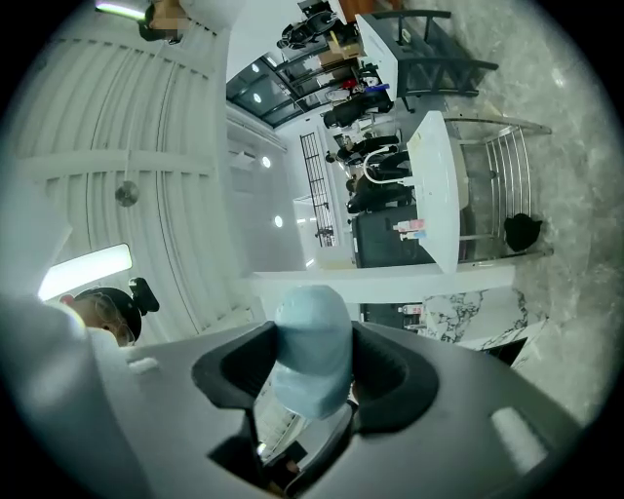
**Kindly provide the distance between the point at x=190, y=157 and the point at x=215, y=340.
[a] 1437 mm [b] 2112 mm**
b

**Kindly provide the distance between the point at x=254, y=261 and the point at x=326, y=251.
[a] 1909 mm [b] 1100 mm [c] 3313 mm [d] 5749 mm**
c

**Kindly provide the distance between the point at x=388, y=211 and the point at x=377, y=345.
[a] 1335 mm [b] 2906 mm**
a

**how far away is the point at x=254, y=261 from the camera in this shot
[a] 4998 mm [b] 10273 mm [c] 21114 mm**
a

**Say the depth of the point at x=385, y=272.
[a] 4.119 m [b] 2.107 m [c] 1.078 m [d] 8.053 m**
c

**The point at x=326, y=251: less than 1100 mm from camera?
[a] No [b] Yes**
a

